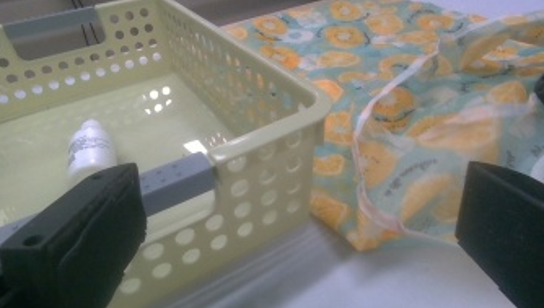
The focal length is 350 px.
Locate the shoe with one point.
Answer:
no shoe visible
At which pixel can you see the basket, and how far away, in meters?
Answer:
(276,124), 0.15 m
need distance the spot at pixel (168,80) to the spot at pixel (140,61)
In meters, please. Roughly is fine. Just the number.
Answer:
0.04
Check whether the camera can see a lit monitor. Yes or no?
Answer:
no
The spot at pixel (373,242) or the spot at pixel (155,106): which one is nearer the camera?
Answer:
spot at pixel (373,242)
